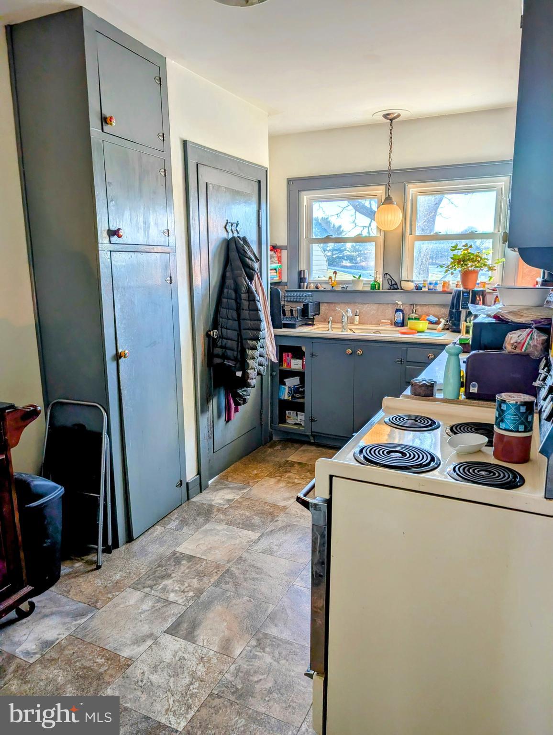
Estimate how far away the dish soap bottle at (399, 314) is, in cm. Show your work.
Endpoints: (400, 301), (398, 327)
Physical span ≈ 20.9 cm
Span in the image = √((400 − 398)² + (327 − 301)²) = 26 px
Focal length ≈ 510 px
Distance = focal length × physical span ÷ span in the image = 510 × 20.9 ÷ 26 = 410.0 cm
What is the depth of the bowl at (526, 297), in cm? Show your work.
Endpoints: (496, 290), (549, 292)
Physical span ≈ 23.5 cm
Span in the image = √((549 − 496)² + (292 − 290)²) = 53 px
Distance = focal length × physical span ÷ span in the image = 510 × 23.5 ÷ 53 = 226.1 cm
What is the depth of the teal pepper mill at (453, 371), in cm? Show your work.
Endpoints: (453, 343), (451, 399)
Physical span ≈ 21.3 cm
Span in the image = √((453 − 451)² + (399 − 343)²) = 56 px
Distance = focal length × physical span ÷ span in the image = 510 × 21.3 ÷ 56 = 194.0 cm
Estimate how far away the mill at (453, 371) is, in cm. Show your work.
Endpoints: (454, 343), (451, 399)
Physical span ≈ 21.3 cm
Span in the image = √((454 − 451)² + (399 − 343)²) = 56 px
Distance = focal length × physical span ÷ span in the image = 510 × 21.3 ÷ 56 = 194.0 cm
